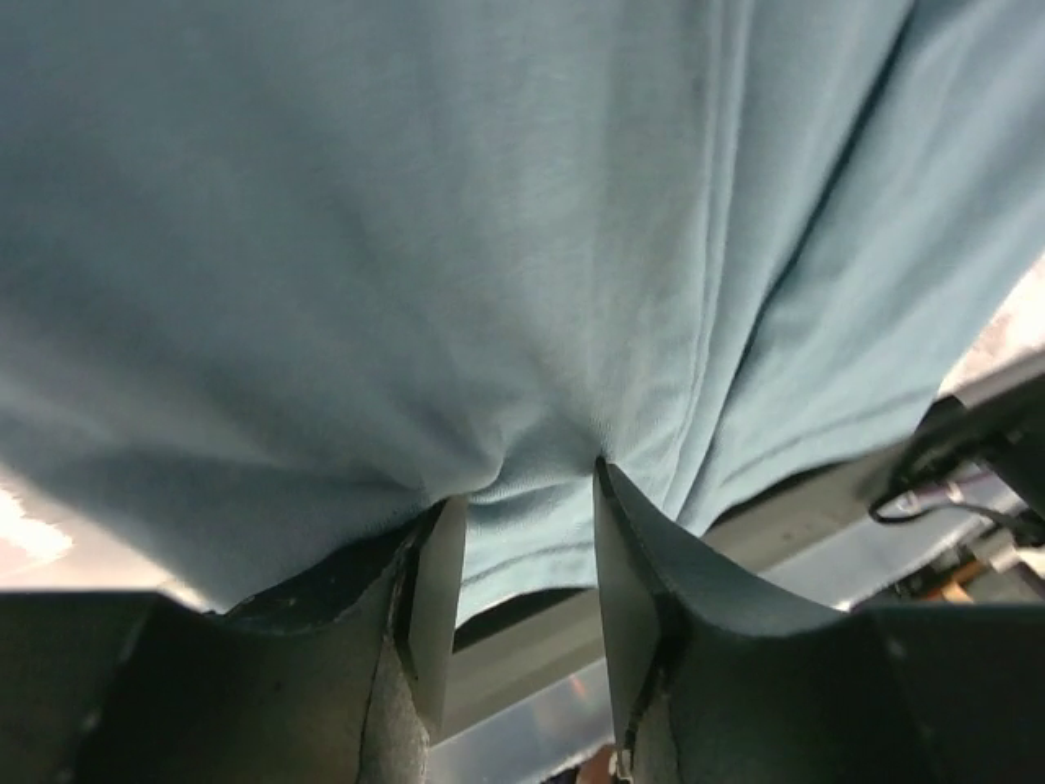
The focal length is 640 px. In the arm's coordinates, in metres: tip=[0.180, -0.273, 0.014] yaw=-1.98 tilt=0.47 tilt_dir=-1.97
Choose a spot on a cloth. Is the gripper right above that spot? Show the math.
Cloth: at (353, 262)
Where the gripper would land: (523, 473)
Error right in the picture ≈ -0.024 m
Error up in the picture ≈ 0.065 m
Picture right, in the arm's axes = (cos(yaw), sin(yaw)) = (cos(-1.98), sin(-1.98)) = (-0.398, -0.917)
Picture up, in the arm's axes = (-sin(yaw), cos(yaw)) = (0.917, -0.398)
Move = error right * picture right + error up * picture up = -0.024 * (-0.398, -0.917) + 0.065 * (0.917, -0.398) = (0.069, -0.004) m
Goal = tip + move = (0.180, -0.273) + (0.069, -0.004) = (0.249, -0.277) m
Distance to move = sqrt(0.069^2 + (-0.004)^2) = 0.069 m
Lined up (within 0.02 m)? 0.069 >= 0.02, so no
